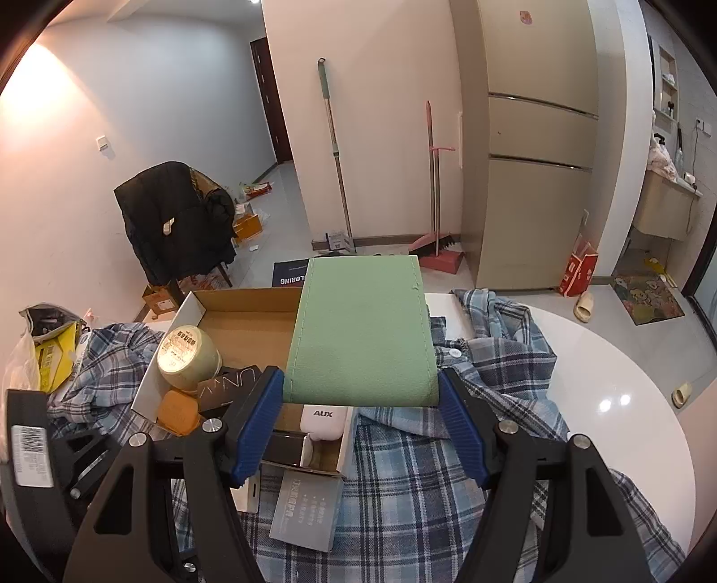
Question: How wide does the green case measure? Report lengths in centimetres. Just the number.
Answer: 6.9

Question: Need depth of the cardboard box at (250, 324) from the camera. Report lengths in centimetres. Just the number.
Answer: 32.4

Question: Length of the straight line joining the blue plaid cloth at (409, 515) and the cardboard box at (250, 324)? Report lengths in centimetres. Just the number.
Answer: 27.2

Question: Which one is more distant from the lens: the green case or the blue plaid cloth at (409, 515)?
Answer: blue plaid cloth

